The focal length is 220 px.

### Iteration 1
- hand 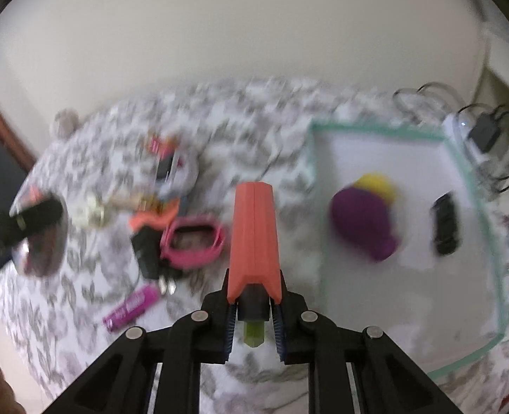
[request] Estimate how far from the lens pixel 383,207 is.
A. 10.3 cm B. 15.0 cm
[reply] B
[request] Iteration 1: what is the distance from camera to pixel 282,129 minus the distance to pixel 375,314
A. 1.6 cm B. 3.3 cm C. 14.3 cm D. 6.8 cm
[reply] C

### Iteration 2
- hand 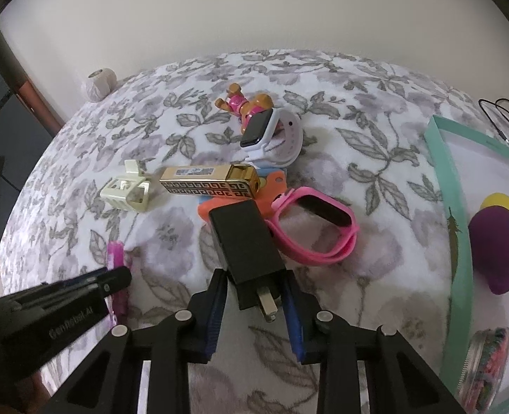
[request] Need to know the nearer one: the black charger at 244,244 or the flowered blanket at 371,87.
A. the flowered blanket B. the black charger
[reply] B
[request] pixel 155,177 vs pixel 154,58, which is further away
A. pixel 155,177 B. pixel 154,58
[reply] B
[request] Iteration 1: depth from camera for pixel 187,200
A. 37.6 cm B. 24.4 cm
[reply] B
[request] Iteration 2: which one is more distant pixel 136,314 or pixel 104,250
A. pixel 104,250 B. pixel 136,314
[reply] A
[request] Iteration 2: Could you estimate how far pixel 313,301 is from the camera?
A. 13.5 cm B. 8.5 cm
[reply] B
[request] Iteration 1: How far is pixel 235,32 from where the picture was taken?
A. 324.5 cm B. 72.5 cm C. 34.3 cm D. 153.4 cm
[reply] C
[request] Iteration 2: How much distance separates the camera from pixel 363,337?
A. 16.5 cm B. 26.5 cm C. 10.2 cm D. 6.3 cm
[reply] D
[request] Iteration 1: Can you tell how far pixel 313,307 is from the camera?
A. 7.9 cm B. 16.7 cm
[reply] B
